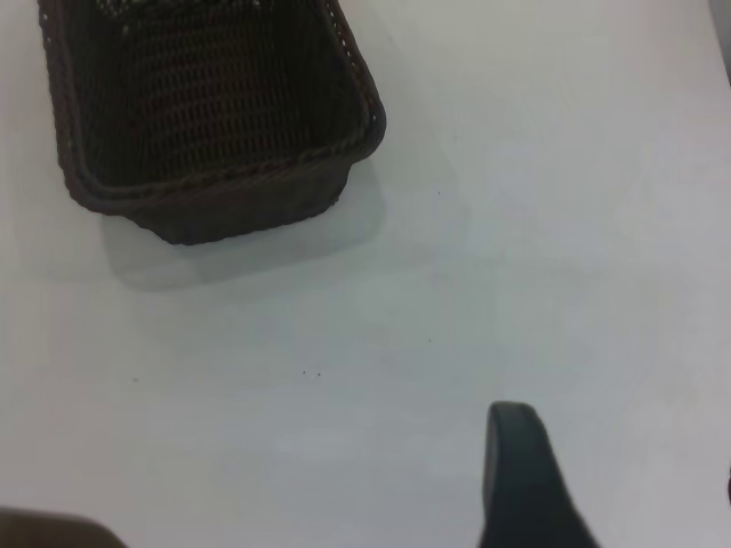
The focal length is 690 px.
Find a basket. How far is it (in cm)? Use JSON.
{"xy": [229, 188], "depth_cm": 40.3}
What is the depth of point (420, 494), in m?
0.418
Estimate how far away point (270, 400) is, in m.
0.445
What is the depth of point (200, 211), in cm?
43.5
